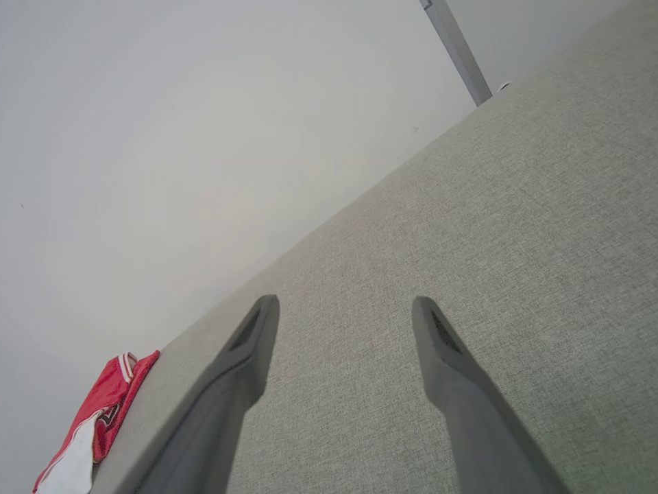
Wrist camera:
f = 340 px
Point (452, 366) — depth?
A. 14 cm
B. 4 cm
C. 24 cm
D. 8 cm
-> D.
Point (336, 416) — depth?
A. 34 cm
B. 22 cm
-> B.
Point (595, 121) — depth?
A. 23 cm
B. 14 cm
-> A.
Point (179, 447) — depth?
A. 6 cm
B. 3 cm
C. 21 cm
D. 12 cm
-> A.
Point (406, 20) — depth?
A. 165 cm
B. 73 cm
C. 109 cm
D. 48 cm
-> D.
